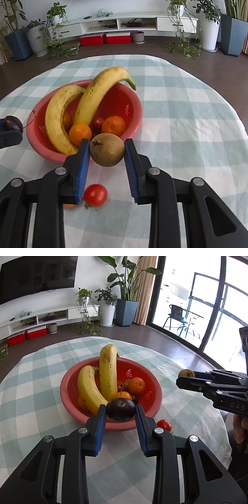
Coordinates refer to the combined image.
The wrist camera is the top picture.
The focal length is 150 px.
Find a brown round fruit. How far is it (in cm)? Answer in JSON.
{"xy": [107, 149], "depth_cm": 10.0}
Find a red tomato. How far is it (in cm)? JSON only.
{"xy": [95, 195], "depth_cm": 16.1}
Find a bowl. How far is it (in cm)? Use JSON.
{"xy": [134, 111], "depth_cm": 22.3}
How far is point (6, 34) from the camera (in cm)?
200.3
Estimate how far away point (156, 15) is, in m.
1.52
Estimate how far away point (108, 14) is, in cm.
178.0
